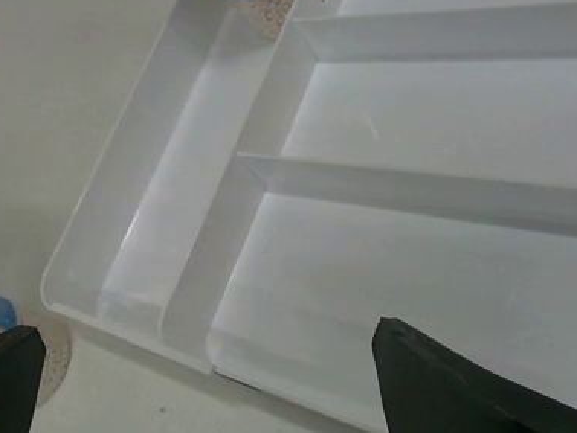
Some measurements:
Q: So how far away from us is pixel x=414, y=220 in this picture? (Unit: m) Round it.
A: 0.27 m.
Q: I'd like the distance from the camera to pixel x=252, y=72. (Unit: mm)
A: 373 mm.
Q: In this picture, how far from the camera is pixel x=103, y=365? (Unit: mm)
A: 328 mm.
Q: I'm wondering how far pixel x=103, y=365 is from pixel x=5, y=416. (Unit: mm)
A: 222 mm.
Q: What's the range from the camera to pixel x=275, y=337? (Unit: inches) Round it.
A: 11 in.
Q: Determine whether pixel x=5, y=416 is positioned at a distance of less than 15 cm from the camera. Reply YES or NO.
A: YES.
